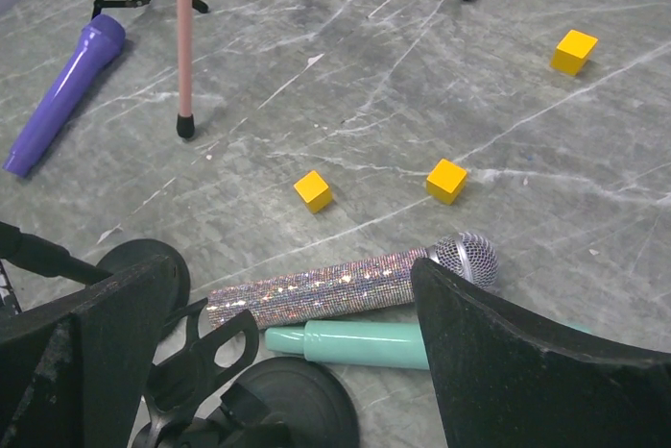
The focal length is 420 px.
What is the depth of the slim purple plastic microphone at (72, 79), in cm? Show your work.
Actual span ≈ 23.0 cm
Endpoints: (5, 168), (116, 21)
Apparent span = √((116 − 5)² + (168 − 21)²) = 184 px
Depth = focal length × actual span ÷ apparent span = 420 × 23.0 ÷ 184 = 52.5 cm
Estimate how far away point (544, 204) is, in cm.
35.2
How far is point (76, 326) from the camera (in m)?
0.090
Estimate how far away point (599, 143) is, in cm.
36.1
